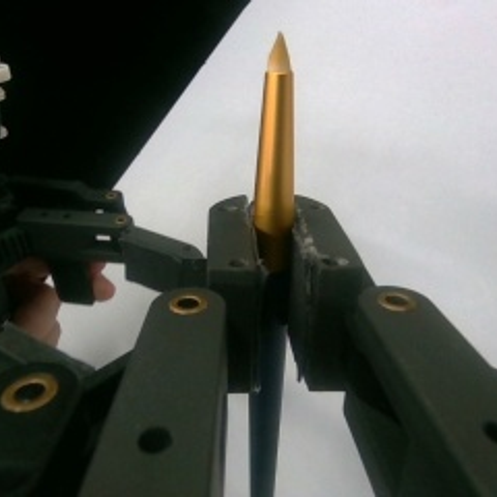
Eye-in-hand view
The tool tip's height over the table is 10.0 cm.
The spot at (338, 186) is 0.0 cm above the table.
